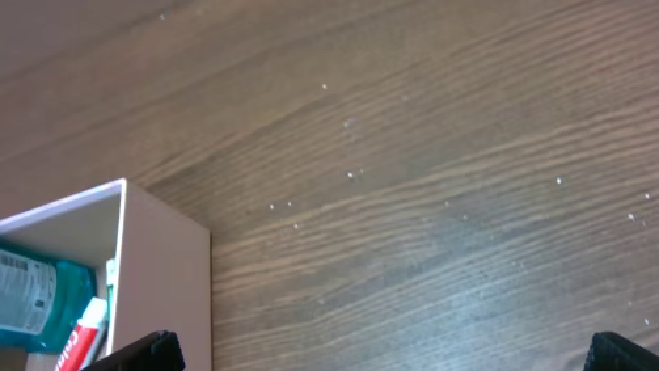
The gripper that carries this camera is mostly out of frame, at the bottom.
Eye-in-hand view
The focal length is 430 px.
Laterally, the bottle located at (28, 291) lies away from the gripper tips by two hundred seventy-three millimetres left.
Ignoring sideways offset, the bottle located at (28, 291) is ahead of the fingertips along the tool axis by one hundred ninety-five millimetres.
